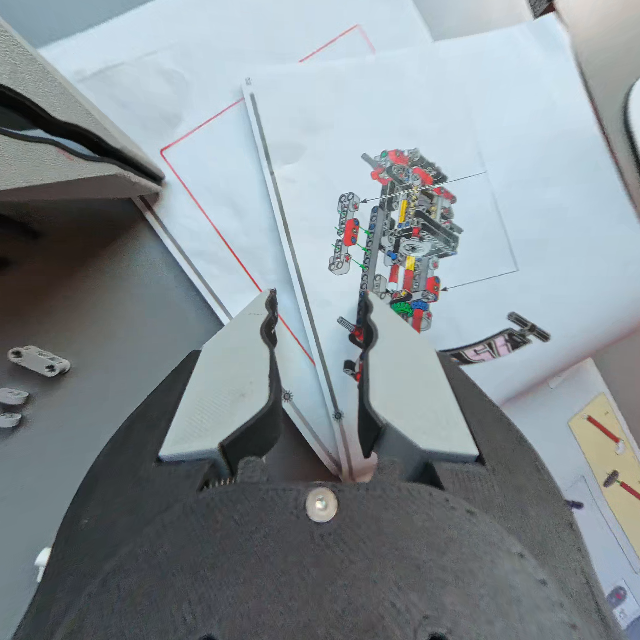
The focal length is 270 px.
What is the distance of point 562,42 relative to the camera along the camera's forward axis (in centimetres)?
16.5

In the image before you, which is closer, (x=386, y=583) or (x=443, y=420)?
(x=386, y=583)

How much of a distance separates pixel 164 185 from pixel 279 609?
0.17 meters

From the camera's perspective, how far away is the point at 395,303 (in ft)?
0.50

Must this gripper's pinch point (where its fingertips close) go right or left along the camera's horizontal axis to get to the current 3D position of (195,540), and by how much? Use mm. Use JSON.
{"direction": "left", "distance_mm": 21}

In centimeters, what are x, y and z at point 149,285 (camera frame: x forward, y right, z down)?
(14.9, -9.4, -1.9)

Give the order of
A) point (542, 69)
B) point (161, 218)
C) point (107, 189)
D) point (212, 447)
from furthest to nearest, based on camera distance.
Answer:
point (542, 69) → point (161, 218) → point (107, 189) → point (212, 447)

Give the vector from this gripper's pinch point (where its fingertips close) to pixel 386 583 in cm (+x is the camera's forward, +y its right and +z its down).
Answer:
(-11.2, 1.1, 5.4)

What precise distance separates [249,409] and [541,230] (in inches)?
7.18

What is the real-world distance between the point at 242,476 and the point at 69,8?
0.23 metres

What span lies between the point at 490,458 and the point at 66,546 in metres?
0.09

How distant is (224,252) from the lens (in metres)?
0.14

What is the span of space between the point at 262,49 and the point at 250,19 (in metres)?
0.02

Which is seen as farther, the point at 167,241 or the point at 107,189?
the point at 167,241

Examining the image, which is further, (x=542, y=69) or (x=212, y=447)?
(x=542, y=69)

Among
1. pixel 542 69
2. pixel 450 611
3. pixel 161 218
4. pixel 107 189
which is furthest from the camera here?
pixel 542 69

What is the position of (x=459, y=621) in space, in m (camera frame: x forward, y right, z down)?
(0.038, 0.020, 0.042)

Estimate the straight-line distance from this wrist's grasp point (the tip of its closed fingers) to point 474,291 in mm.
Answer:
89

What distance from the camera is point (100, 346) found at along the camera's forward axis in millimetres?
146

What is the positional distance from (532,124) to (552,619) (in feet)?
0.74

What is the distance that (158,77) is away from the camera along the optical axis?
0.14 meters

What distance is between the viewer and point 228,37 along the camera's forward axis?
145 millimetres

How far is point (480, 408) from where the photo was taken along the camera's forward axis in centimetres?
7.3

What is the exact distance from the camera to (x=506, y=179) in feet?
0.53

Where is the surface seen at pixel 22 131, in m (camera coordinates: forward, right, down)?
(0.133, -0.148, -0.094)

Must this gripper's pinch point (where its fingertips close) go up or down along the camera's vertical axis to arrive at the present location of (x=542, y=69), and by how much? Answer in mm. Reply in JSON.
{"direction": "up", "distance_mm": 140}

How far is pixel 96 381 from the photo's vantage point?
0.479ft
